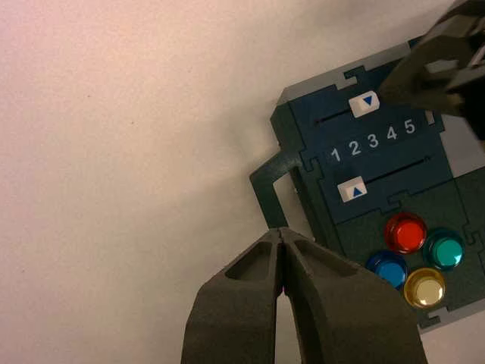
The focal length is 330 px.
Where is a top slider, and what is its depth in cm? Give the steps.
Position in the image: (364, 102)
Edge pixels: (351, 109), (378, 98)
Size in the image = √((378 − 351)² + (109 − 98)²) = 29 px
Real size ≈ 2.1 cm
Depth = focal length × real size / size in the image = 330 × 2.1 / 29 = 23.9 cm
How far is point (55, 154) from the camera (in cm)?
32.6
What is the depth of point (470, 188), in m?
0.252
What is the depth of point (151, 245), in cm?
33.6
